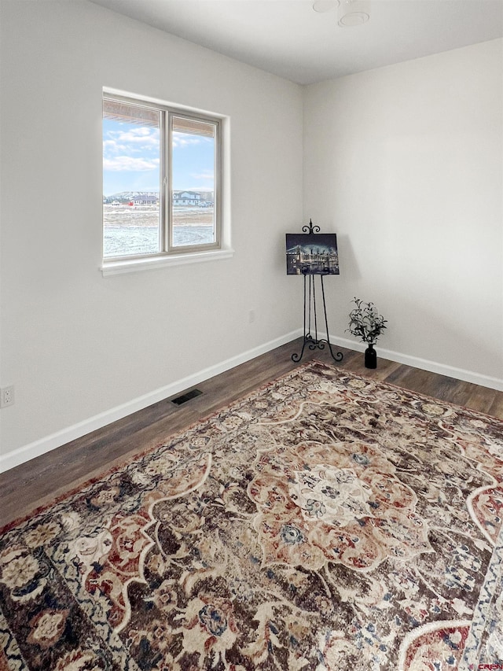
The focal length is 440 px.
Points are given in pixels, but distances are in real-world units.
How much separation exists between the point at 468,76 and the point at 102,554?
4.13m

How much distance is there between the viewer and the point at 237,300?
4117 millimetres

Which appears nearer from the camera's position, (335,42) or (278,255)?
(335,42)

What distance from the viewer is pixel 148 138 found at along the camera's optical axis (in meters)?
3.23

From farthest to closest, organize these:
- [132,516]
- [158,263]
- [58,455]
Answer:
[158,263], [58,455], [132,516]

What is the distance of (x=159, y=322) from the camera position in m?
3.40

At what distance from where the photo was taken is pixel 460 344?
12.7ft

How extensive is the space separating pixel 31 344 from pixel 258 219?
2407 millimetres

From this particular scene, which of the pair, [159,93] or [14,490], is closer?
[14,490]

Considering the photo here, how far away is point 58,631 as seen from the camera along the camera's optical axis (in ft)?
5.28

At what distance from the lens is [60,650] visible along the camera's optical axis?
1.54m

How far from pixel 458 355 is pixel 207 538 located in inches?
113

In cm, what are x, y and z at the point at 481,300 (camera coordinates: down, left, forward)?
(-30, -195, 369)

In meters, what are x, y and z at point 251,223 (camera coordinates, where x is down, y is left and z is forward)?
(-1.06, 0.00, 4.12)

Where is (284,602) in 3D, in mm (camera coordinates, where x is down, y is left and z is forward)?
(1065, -133, 1735)

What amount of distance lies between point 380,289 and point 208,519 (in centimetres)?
297

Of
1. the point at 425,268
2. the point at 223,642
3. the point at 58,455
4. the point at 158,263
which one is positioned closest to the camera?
the point at 223,642

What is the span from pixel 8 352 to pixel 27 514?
0.91 meters

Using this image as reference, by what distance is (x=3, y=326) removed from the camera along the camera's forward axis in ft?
8.14

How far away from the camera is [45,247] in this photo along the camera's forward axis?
2.60 m

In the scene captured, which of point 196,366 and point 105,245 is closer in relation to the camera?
point 105,245

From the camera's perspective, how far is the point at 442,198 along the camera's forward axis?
3.75 metres

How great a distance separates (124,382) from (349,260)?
261 cm
